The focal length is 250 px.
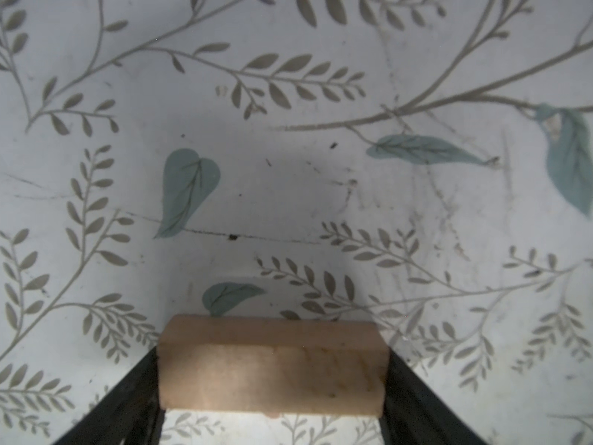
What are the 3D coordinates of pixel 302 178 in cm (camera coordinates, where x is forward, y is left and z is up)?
(8.5, -0.1, 1.4)

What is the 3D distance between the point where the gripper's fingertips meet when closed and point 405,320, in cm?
5.3

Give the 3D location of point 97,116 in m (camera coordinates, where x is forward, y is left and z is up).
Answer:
(0.075, 0.066, 0.033)

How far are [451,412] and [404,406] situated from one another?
0.034ft

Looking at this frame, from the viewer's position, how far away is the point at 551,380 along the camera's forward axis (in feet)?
0.35

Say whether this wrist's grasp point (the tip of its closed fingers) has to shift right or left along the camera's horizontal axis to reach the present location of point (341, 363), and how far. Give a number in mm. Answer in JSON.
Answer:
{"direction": "right", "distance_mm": 24}

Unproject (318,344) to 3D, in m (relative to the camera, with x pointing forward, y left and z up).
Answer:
(0.083, -0.007, -0.037)

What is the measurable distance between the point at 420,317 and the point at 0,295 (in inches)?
6.21

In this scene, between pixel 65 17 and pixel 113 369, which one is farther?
pixel 113 369

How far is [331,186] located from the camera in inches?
3.40

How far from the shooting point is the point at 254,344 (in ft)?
0.26

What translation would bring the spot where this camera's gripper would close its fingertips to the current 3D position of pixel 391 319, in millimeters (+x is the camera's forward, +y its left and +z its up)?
(3, -46, 15)

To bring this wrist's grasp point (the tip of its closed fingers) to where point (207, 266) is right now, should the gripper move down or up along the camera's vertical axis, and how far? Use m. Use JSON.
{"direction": "up", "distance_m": 0.033}

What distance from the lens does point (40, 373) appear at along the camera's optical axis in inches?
3.57

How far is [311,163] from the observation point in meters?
0.08

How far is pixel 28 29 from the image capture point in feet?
0.23

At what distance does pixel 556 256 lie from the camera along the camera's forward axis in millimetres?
98

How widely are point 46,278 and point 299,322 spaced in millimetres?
95

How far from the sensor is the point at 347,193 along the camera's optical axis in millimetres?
87

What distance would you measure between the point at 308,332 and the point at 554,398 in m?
0.10

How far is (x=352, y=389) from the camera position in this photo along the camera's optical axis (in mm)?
84

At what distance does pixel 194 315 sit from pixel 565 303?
0.14 m

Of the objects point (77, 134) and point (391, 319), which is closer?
point (77, 134)
